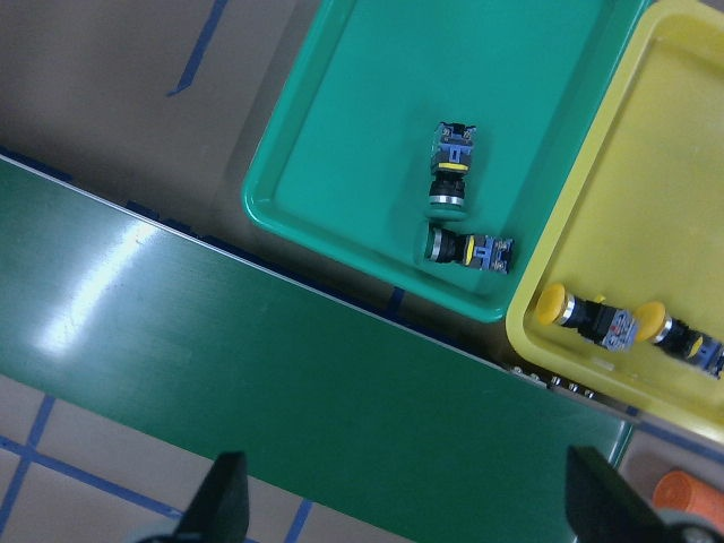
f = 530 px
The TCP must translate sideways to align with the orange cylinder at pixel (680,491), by 26.8 centimetres right.
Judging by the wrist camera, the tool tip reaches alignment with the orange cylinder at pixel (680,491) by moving down.
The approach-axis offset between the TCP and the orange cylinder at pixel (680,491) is 28.9 centimetres.
